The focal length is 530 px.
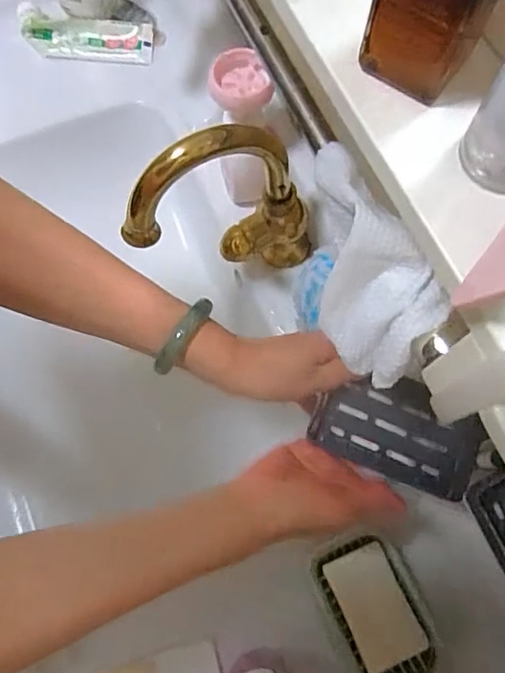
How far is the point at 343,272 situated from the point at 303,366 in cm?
11.1

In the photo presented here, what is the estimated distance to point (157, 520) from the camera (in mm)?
377

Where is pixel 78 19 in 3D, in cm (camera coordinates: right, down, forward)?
(-23.1, -42.0, 70.3)

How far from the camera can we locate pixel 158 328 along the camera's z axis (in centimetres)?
37.6

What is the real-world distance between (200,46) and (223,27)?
0.04 meters

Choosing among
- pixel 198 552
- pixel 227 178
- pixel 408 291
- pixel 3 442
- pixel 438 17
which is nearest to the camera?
pixel 438 17

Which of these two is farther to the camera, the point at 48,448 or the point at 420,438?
the point at 48,448

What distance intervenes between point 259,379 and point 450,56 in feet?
0.79

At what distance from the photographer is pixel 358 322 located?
33.5cm

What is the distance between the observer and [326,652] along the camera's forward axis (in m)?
0.49

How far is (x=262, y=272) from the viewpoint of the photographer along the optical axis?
624 millimetres

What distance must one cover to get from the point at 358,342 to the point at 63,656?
408 millimetres

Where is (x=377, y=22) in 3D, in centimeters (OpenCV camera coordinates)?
(5.7, -14.4, 24.3)

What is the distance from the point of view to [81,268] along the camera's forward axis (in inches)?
14.03

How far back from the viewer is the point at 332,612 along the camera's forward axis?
19.34 inches

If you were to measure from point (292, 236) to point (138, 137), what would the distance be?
30.5cm

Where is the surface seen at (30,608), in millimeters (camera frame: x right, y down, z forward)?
(-133, 163, 317)

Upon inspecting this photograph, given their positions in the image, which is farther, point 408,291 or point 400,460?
point 400,460

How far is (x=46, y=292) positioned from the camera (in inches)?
14.07

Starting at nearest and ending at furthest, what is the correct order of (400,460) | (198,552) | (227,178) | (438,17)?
(438,17), (198,552), (400,460), (227,178)

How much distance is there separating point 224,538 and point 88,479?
0.818 ft

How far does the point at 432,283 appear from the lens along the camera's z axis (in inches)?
12.03

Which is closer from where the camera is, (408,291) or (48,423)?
(408,291)
